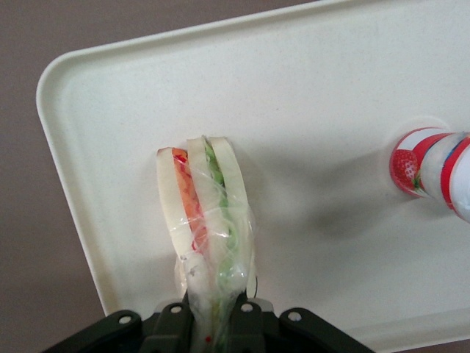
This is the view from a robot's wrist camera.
the plastic-wrapped wedge sandwich grasp width (m): 0.040
the plastic-wrapped wedge sandwich or the tray in front: plastic-wrapped wedge sandwich
est. distance the tray at x=313, y=87 to the plastic-wrapped wedge sandwich at x=201, y=187 (m): 0.105
